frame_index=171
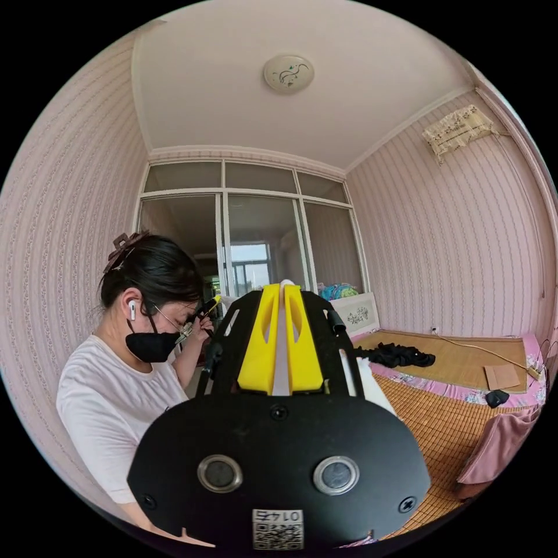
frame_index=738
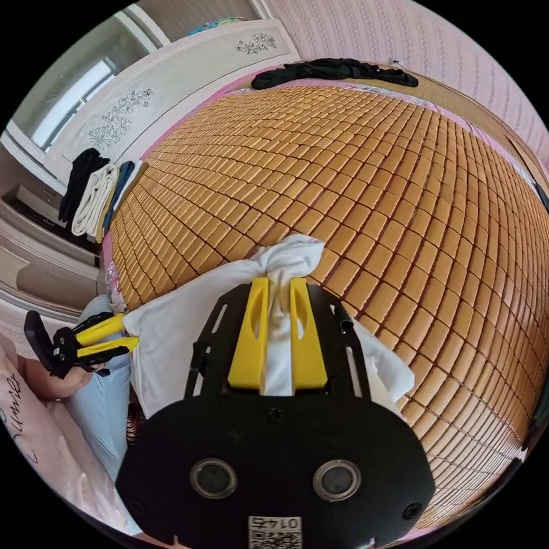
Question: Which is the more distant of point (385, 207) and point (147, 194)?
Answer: point (147, 194)

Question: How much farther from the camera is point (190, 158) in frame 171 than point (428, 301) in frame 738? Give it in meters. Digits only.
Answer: 1.24

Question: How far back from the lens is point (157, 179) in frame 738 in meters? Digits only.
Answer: 0.38

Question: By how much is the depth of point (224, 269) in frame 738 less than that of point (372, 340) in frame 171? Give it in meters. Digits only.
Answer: 1.40

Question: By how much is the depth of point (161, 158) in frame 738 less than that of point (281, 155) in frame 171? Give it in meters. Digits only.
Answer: 1.30

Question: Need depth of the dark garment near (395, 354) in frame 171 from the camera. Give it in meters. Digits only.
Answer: 1.08

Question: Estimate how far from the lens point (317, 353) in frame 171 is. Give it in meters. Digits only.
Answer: 0.07

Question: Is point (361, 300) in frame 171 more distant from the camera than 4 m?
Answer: No

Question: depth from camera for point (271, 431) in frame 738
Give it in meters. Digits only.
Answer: 0.04

